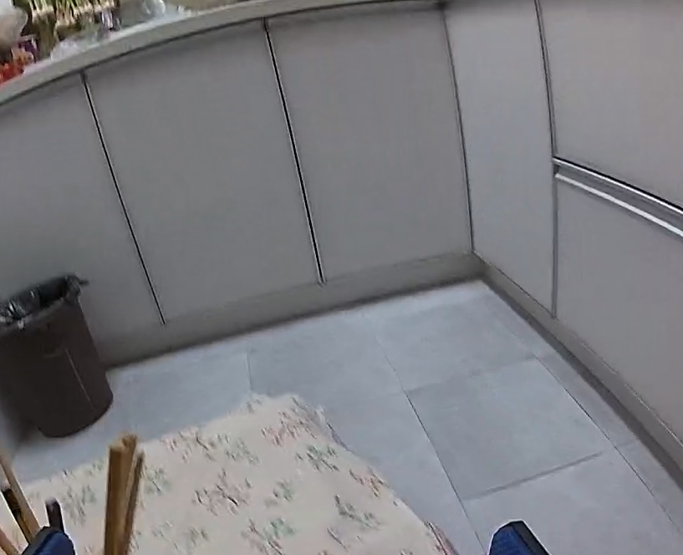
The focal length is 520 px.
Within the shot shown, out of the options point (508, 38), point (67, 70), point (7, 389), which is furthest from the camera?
point (7, 389)

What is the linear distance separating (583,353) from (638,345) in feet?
0.644

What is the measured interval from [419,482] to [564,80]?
0.696 metres

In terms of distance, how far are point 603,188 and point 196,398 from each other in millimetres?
901

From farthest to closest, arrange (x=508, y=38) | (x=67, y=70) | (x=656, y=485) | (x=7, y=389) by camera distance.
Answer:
(x=7, y=389) → (x=67, y=70) → (x=508, y=38) → (x=656, y=485)

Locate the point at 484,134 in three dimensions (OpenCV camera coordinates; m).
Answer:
(0.319, -0.327, 1.096)

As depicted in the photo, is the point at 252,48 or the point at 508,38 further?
the point at 252,48

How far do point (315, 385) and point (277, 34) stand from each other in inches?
30.10

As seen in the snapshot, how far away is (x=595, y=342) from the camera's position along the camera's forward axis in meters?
0.845

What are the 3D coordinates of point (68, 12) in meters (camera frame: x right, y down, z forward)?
(-0.830, -0.925, 1.358)

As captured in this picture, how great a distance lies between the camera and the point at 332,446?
50.6 centimetres

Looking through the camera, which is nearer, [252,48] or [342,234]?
[252,48]

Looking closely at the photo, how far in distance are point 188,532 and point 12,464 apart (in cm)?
82.6

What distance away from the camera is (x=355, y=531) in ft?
1.278

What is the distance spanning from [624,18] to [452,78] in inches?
23.81

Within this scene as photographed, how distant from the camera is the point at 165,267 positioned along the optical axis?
1.174 m

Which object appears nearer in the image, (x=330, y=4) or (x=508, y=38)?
(x=508, y=38)

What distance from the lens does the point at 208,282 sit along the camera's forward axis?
3.984ft

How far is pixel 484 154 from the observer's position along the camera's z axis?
3.700 ft

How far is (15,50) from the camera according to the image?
1.315 m

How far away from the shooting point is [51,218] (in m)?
1.061

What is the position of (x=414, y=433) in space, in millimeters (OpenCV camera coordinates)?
(131, 269, 872)

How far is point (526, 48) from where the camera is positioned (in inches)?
32.43
